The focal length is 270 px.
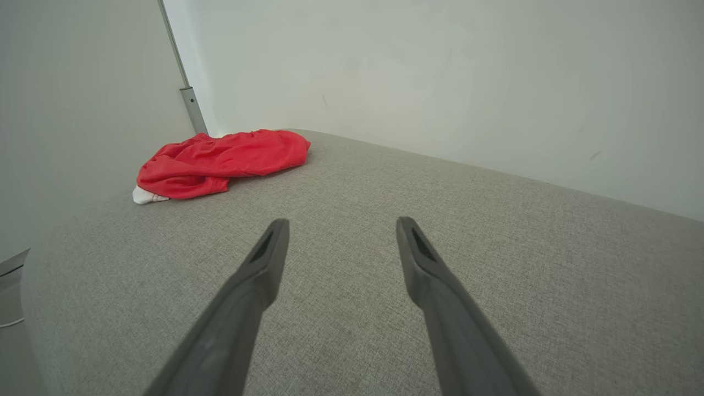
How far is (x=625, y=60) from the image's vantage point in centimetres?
34.2

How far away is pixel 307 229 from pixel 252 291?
0.621 feet

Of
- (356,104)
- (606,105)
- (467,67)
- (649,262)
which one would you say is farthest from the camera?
(356,104)

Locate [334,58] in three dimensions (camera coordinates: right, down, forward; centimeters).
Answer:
(-4.3, -36.7, 61.7)

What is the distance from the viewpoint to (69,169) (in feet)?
2.287

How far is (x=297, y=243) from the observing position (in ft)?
0.824

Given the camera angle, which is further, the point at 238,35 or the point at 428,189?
the point at 238,35

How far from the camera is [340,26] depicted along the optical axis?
572 millimetres

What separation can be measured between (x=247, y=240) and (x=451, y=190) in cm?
22.7

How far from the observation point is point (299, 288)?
20.9 cm

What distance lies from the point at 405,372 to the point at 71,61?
1028 mm

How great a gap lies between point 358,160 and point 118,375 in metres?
0.344

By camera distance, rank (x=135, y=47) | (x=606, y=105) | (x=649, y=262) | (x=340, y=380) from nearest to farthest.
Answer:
1. (x=340, y=380)
2. (x=649, y=262)
3. (x=606, y=105)
4. (x=135, y=47)

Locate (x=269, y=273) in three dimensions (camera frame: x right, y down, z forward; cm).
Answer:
(-2.6, 1.7, 8.4)

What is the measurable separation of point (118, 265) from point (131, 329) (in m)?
0.095

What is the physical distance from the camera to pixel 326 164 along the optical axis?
398 millimetres

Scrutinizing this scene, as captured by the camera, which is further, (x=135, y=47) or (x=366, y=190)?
(x=135, y=47)

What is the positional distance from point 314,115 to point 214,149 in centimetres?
38.3

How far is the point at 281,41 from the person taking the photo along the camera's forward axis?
684 millimetres

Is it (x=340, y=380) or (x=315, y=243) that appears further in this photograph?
(x=315, y=243)

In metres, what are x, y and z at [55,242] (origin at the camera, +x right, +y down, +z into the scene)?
(-0.363, 0.031, 0.309)

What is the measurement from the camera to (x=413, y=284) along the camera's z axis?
87mm

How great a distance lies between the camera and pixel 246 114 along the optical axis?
907mm
